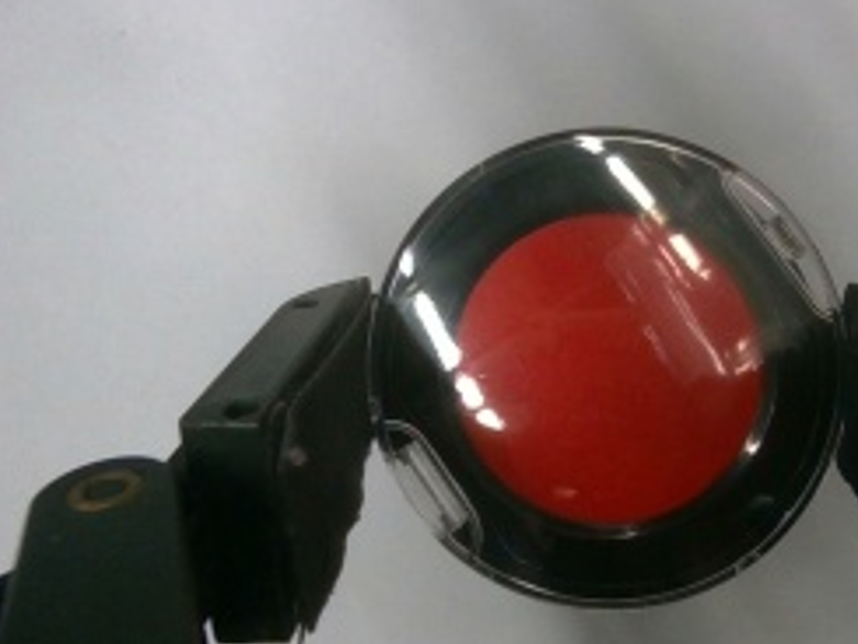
Input: Determine the physical width of the round red disc at <607, 369>. Use a full sentence.
Output: A grasp on the round red disc at <607, 369> requires a jaw opening of about 3.3cm.
Input: distance camera the round red disc at <607, 369>
Use a full sentence.
Output: The round red disc at <607, 369> sits 8.2cm from the camera.
